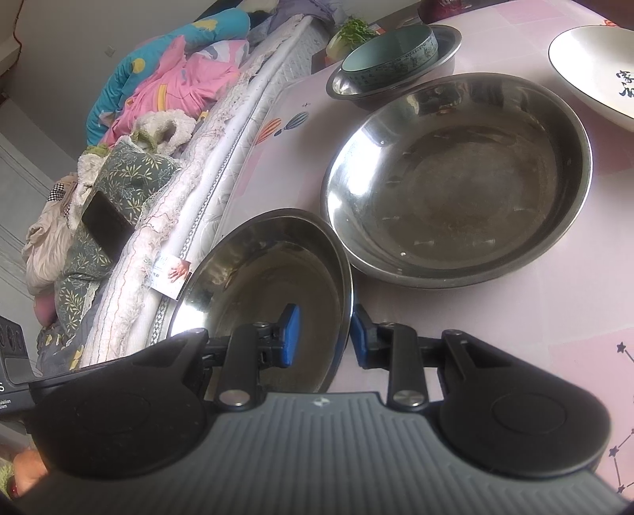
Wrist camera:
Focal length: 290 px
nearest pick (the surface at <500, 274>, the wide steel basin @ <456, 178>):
surface at <500, 274>
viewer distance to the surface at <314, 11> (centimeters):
116
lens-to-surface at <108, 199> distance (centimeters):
48
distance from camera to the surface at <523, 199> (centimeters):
16
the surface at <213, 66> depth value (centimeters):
84
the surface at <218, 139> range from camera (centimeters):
55
